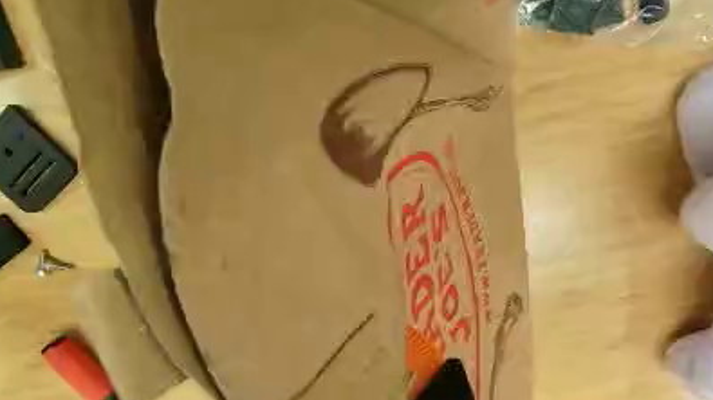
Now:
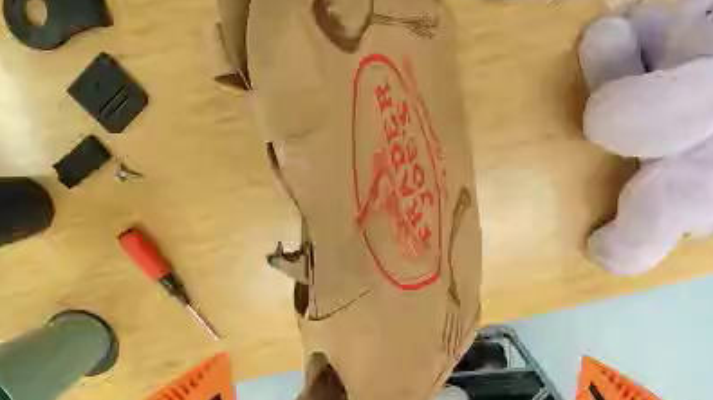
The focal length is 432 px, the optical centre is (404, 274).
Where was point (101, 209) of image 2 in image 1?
[22, 310]
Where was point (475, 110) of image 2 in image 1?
[530, 186]
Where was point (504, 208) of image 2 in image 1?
[561, 307]
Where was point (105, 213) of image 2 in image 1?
[27, 314]
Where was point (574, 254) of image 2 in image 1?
[648, 365]
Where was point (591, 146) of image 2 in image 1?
[683, 236]
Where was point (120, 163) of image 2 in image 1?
[42, 250]
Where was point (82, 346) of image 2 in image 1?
out of view
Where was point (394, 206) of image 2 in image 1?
hidden
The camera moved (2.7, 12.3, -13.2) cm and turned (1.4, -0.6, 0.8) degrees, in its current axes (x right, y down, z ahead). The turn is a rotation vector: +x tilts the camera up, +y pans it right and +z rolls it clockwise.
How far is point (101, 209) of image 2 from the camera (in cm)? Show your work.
Same point in image 1: (22, 310)
Lens distortion: small
Corrected for the turn = (22, 310) rotated by (-1.4, 0.6, -0.8) degrees = (30, 326)
Parallax in y = 326 − 209 = 117 px
Pixels from centre = 326 − 274 = 52 px
Depth = (focal length × move down − pixels from centre × move ahead) / parallax = (432 × 12.3 − 52 × (-13.2)) / 117 = (5313.6 − (-686.4)) / 117 = 6000 / 117 = 51.3 cm
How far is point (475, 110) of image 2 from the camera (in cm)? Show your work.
Same point in image 1: (530, 186)
Lens distortion: small
Corrected for the turn = (530, 186) rotated by (-1.4, 0.6, -0.8) degrees = (533, 195)
Parallax in y = 195 − 110 = 85 px
Pixels from centre = 195 − 274 = -79 px
Depth = (focal length × move down − pixels from centre × move ahead) / parallax = (432 × 12.3 − (-79) × (-13.2)) / 85 = (5313.6 − 1042.8) / 85 = 4270.8 / 85 = 50.2 cm
